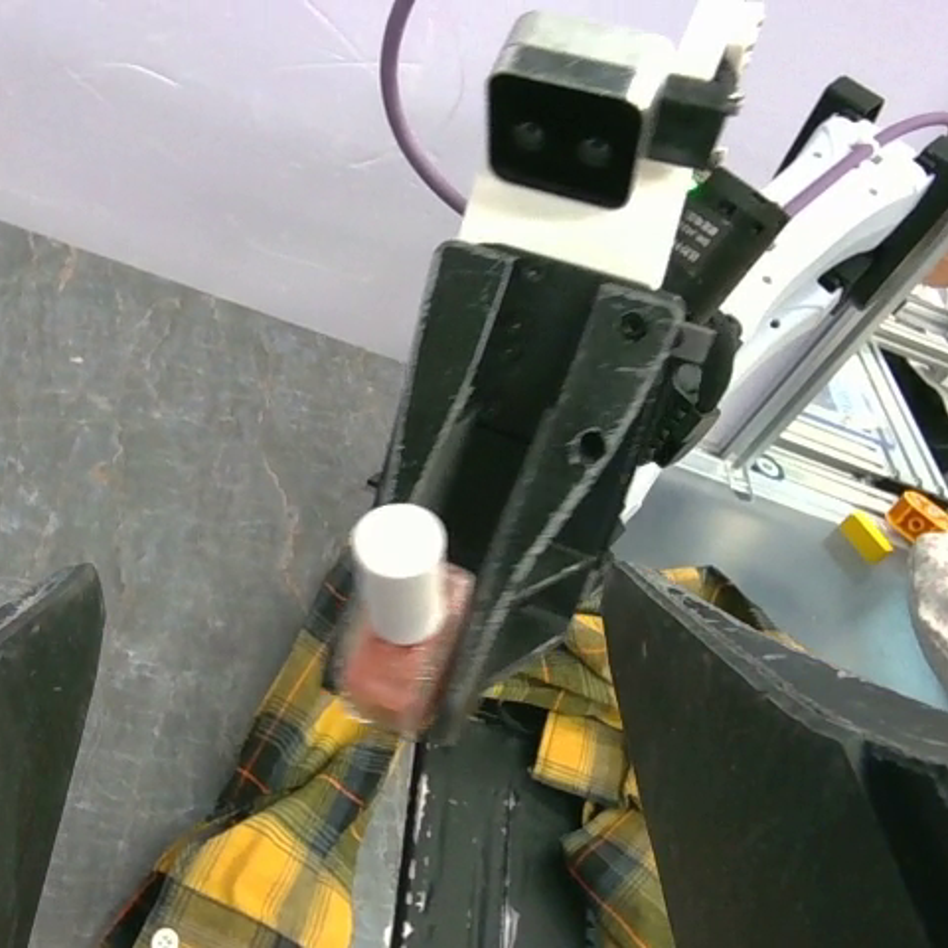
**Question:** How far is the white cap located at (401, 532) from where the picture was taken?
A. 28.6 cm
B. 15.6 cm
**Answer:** B

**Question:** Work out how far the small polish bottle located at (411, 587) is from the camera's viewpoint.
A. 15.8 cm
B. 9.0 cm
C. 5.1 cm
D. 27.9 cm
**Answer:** A

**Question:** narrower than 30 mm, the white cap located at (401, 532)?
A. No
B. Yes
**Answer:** B

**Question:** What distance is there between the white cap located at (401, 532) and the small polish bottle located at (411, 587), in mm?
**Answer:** 11 mm

